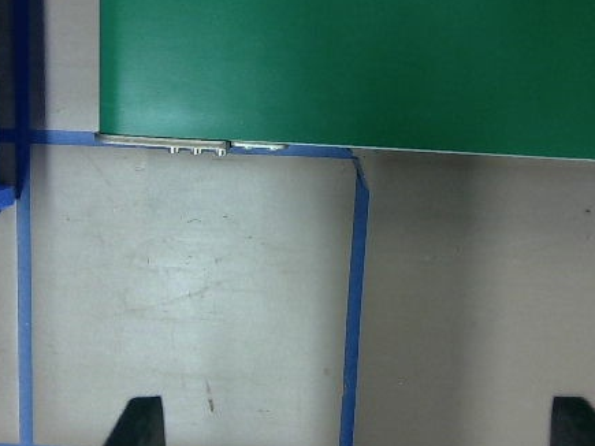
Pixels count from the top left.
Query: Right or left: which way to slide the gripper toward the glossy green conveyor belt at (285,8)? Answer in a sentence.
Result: Relative to the gripper, the glossy green conveyor belt at (285,8) is on the left.
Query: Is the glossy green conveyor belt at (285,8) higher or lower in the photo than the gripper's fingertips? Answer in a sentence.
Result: In the photo, the glossy green conveyor belt at (285,8) appears higher than the gripper's fingertips.
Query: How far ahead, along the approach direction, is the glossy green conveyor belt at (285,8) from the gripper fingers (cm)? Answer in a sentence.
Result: The remaining forward travel before the fingers are even with the glossy green conveyor belt at (285,8) is 22.3 cm.
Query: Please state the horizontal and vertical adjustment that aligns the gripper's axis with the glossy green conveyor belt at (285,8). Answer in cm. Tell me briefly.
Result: Move the gripper 3.1 cm left and 13.3 cm up.
